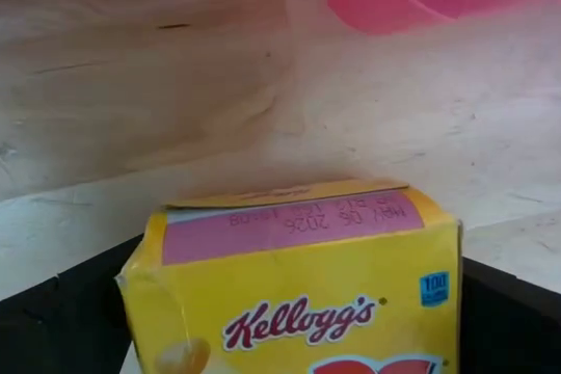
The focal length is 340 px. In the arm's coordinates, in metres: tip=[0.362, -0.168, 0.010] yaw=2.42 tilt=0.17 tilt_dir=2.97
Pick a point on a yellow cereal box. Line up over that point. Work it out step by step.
Yellow cereal box: pixel (291, 281)
Where the gripper would land: (275, 248)
Gap right in the picture ≈ -0.006 m, ignoring height (the point only appears right of the landing spot because of the viewpoint)
Gap up in the picture ≈ 0.011 m, ignoring height (the point only appears below the landing spot because of the viewpoint)
Picture right, in the arm's axes = (cos(yaw), sin(yaw)) = (cos(2.42), sin(2.42)) = (-0.751, 0.661)
Picture up, in the arm's axes = (-sin(yaw), cos(yaw)) = (-0.661, -0.751)
Move = gap right × picture right + gap up × picture up = -0.006 × (-0.751, 0.661) + 0.011 × (-0.661, -0.751) = (-0.003, -0.012) m
New position = tip + move = (0.362, -0.168) + (-0.003, -0.012) = (0.359, -0.180) m
Distance to move = √((-0.003)² + (-0.012)²) = 0.012 m
Already lined up (within 0.02 m)? 0.012 < 0.02, so yes
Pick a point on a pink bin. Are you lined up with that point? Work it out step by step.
Pink bin: pixel (379, 17)
Where the gripper would land: (275, 248)
Gap right in the picture ≈ 0.029 m
Gap up in the picture ≈ 0.069 m
Picture right, in the arm's axes = (cos(yaw), sin(yaw)) = (cos(2.42), sin(2.42)) = (-0.751, 0.661)
Picture up, in the arm's axes = (-sin(yaw), cos(yaw)) = (-0.661, -0.751)
Move = gap right × picture right + gap up × picture up = 0.029 × (-0.751, 0.661) + 0.069 × (-0.661, -0.751) = (-0.067, -0.033) m
New position = tip + move = (0.362, -0.168) + (-0.067, -0.033) = (0.295, -0.201) m
Distance to move = √((-0.067)² + (-0.033)²) = 0.075 m
Lined up (within 0.02 m)? 0.075 ≥ 0.02, so no
